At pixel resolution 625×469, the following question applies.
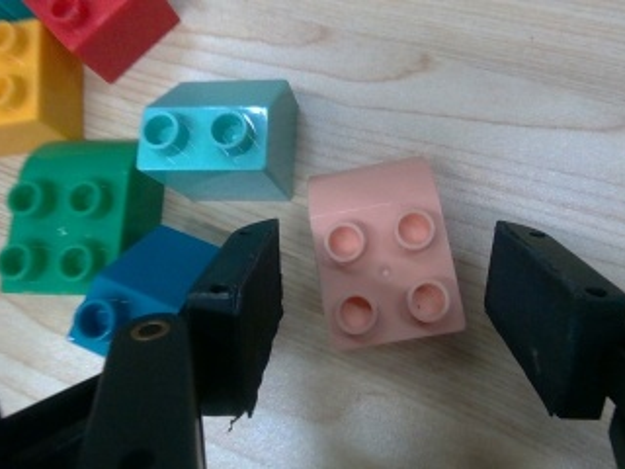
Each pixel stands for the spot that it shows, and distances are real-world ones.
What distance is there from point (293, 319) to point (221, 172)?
45 mm

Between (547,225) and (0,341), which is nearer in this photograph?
(547,225)

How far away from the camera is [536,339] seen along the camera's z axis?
0.242 ft

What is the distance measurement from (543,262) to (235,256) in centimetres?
5.5

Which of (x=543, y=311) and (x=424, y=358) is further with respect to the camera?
(x=424, y=358)

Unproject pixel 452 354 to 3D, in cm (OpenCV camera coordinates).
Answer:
(3.7, 3.2, 11.0)

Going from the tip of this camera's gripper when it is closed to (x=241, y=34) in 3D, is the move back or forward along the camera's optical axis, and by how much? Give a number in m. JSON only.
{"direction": "forward", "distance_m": 0.027}

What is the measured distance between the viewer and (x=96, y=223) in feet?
0.367

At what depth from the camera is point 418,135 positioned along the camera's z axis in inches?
4.81

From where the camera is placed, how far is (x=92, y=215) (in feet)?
0.361

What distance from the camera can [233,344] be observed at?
6.9 centimetres

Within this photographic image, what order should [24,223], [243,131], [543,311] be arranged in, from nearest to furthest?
[543,311] < [243,131] < [24,223]

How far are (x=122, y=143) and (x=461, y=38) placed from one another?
0.104m

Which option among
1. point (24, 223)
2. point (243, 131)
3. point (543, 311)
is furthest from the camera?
point (24, 223)

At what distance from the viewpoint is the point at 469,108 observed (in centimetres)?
12.1

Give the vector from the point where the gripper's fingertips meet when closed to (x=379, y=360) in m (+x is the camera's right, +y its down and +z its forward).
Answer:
(0.001, 0.028, 0.002)

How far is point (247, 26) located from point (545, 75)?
0.094 m

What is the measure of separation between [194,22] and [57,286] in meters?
0.092

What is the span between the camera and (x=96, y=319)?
9.9cm

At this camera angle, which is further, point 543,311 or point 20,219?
point 20,219

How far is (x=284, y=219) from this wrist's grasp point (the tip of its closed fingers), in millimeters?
30

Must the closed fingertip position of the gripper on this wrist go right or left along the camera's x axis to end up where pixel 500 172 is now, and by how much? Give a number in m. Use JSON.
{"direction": "right", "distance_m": 0.036}

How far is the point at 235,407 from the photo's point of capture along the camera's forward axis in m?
0.073

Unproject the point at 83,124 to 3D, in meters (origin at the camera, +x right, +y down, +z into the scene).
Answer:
(-0.074, -0.036, 0.142)

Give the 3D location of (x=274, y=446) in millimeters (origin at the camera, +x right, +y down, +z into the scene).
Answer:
(-10, 57, 114)

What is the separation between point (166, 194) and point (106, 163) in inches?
0.81

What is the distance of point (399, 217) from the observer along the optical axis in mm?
98
